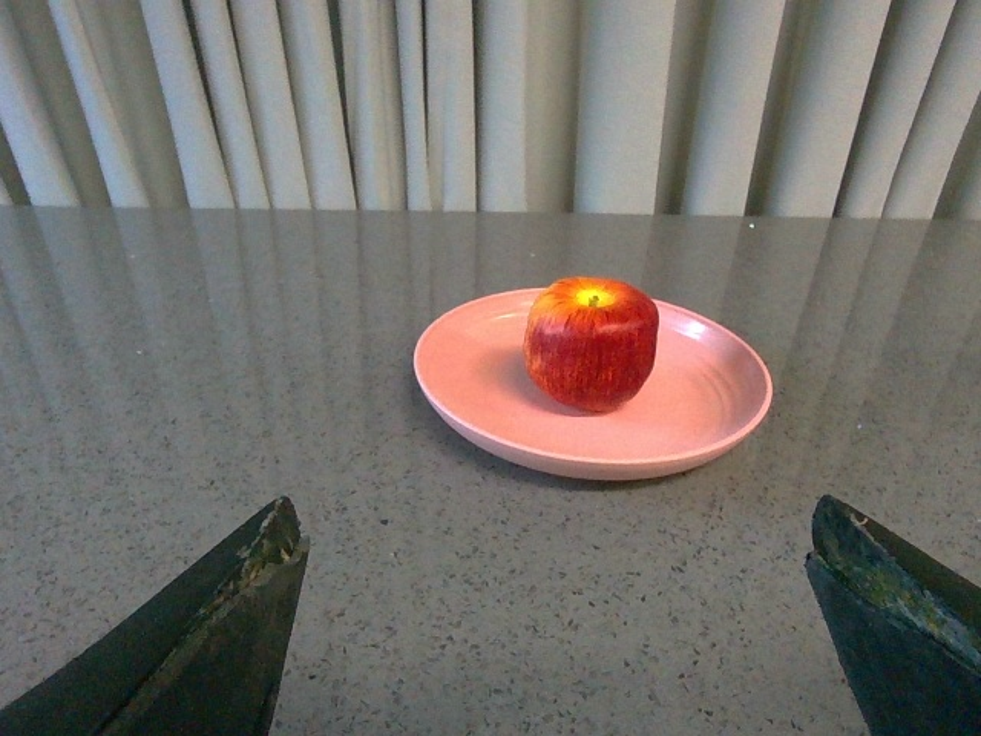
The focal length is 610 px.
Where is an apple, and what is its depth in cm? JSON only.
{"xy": [590, 333], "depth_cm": 29.8}
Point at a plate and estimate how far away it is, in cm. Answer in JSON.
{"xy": [707, 394], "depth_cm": 35.0}
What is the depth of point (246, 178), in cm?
70.0
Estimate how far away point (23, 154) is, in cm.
68.7
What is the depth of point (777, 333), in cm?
44.7
